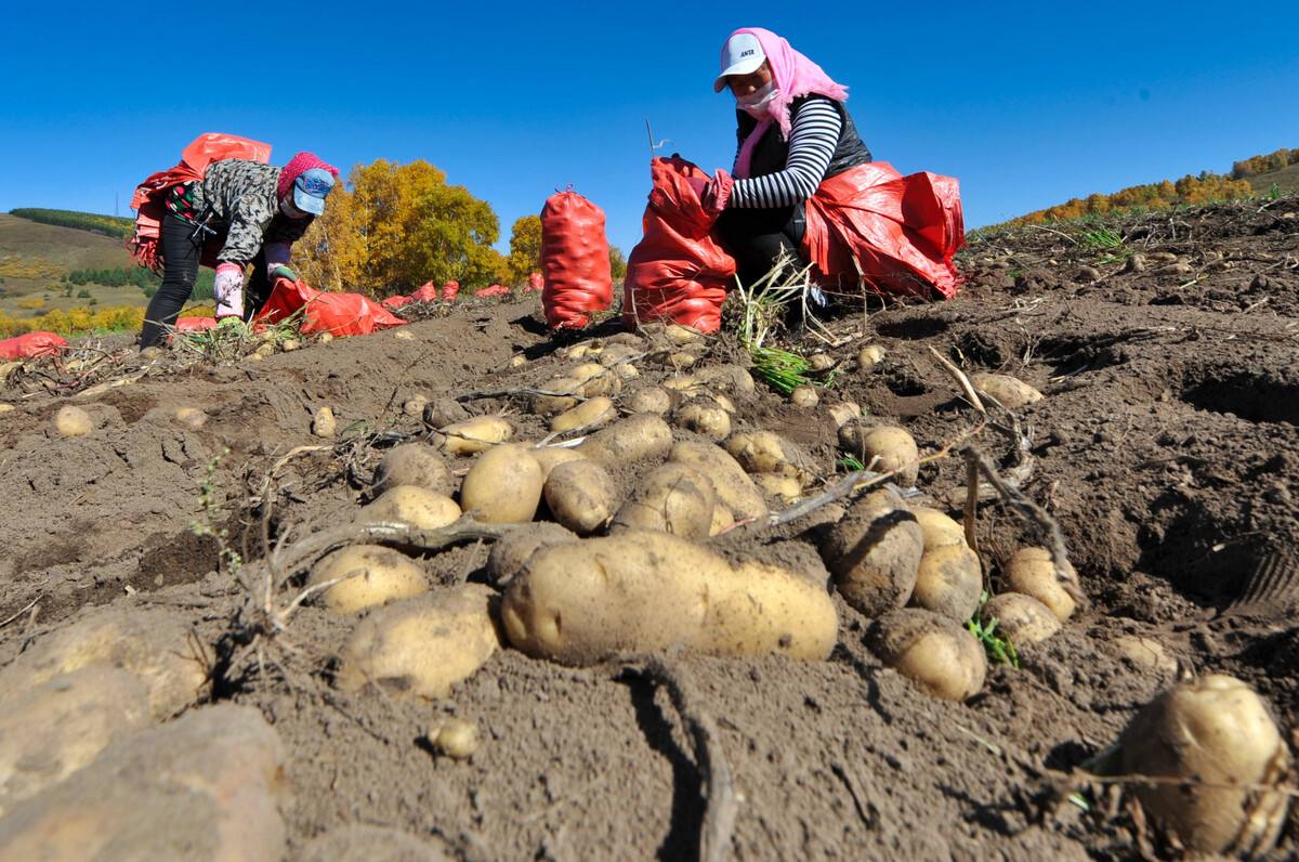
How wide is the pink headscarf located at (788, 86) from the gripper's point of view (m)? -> 0.53
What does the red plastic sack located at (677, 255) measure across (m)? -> 0.41
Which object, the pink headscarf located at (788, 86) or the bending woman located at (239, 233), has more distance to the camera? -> bending woman
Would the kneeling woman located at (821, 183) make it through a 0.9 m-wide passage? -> Yes
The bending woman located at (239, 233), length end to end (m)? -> 1.23
